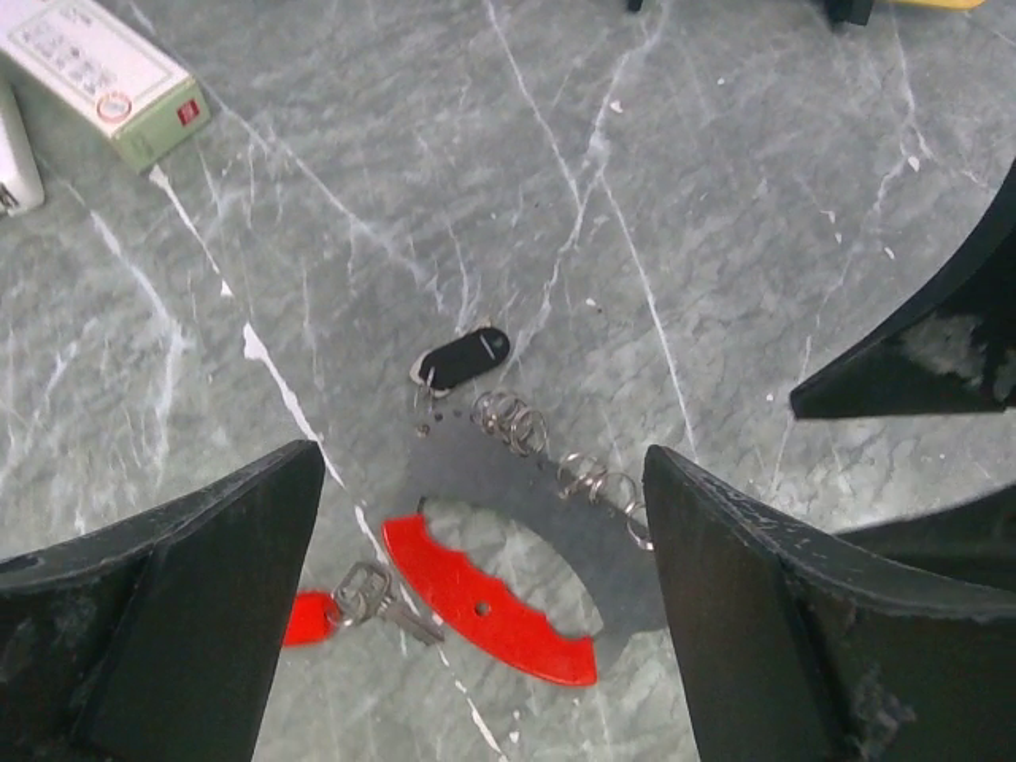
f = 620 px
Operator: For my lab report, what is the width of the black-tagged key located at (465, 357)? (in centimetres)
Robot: 2.3 centimetres
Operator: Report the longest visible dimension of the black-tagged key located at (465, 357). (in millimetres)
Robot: 53 millimetres
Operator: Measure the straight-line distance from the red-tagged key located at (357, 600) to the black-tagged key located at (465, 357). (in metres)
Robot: 0.128 metres
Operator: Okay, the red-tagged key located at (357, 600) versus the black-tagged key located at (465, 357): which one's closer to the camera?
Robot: the red-tagged key
